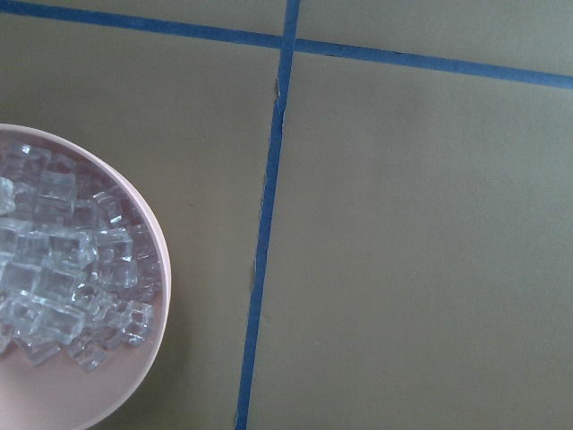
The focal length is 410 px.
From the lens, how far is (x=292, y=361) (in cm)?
35.9

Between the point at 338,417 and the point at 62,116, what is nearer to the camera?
the point at 62,116

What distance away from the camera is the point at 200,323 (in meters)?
0.354

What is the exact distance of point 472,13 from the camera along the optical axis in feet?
1.092

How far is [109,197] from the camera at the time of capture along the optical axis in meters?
0.286

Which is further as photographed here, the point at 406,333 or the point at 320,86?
the point at 406,333

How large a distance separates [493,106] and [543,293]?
0.167 m

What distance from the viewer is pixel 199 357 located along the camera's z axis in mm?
357

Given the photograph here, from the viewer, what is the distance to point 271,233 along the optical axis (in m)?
0.348

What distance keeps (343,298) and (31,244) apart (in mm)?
240

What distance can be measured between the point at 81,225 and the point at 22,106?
128mm

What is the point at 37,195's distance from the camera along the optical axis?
0.914ft

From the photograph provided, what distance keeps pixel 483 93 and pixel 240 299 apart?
26.5 centimetres

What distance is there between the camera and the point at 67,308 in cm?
29.1

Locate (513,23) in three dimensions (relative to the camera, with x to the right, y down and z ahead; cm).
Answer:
(18.3, -15.4, 33.4)

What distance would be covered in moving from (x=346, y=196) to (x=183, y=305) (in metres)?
0.166

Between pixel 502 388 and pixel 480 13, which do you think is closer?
pixel 480 13

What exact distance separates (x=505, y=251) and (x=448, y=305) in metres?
0.067

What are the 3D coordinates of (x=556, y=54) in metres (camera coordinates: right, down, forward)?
(0.220, -0.131, 0.337)

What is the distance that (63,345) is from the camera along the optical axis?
0.313 meters

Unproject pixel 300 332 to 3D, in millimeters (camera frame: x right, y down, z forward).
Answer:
(11, 103, 357)
